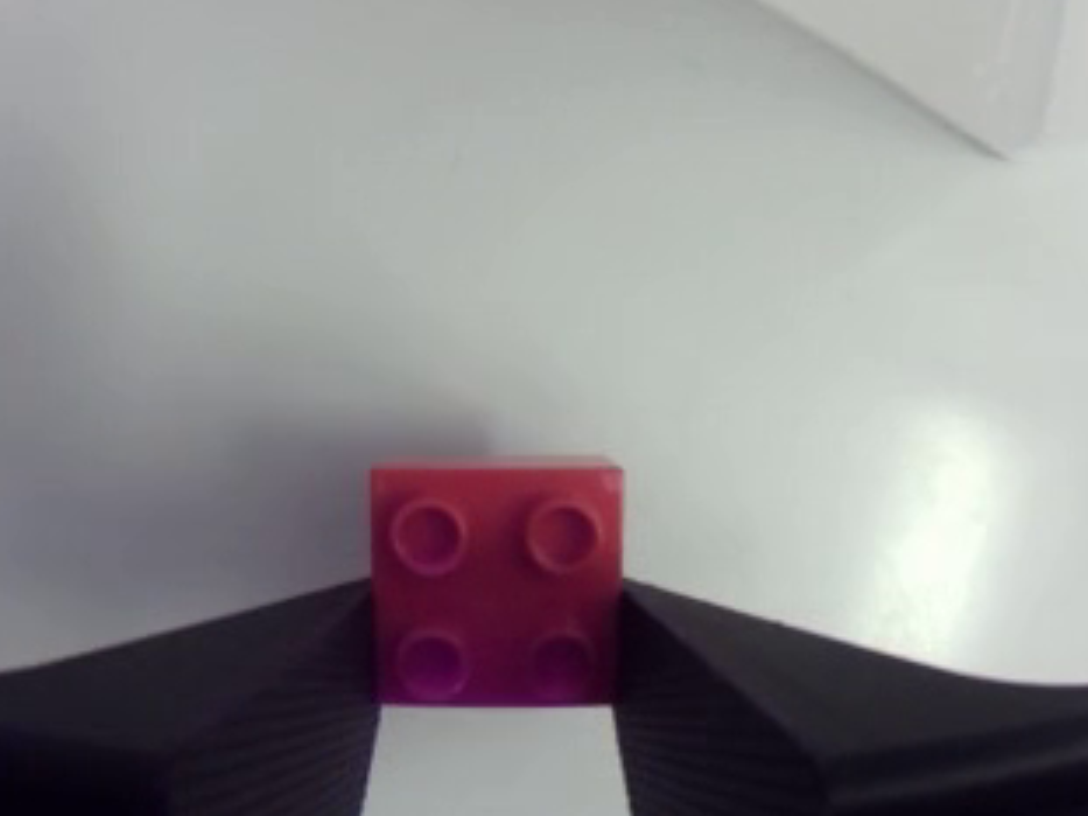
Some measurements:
- open gripper how much for the red duplo brick?
- around 3.1 cm
- How far away does the red duplo brick sit from the point where this was shot?
- around 9.7 cm
